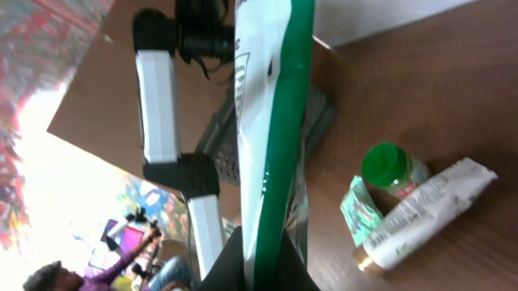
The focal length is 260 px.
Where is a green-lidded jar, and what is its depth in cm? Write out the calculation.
Position in the image: (394, 170)
Opposite edges: (383, 188), (405, 153)
Size in the image = sqrt((405 - 383)**2 + (188 - 153)**2) = 41 px
Real size ~ 6.0 cm
Distance from the camera = focal length * real size / size in the image = 260 * 6.0 / 41 = 38.0 cm
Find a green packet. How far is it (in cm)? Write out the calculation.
Position in the image: (362, 214)
Opposite edges: (345, 217), (372, 202)
Size in the image = sqrt((372 - 345)**2 + (217 - 202)**2) = 31 px
Real size ~ 5.6 cm
Distance from the camera = focal length * real size / size in the image = 260 * 5.6 / 31 = 47.0 cm
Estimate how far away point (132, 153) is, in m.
1.066
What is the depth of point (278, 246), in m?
0.068
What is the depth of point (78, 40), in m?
2.608
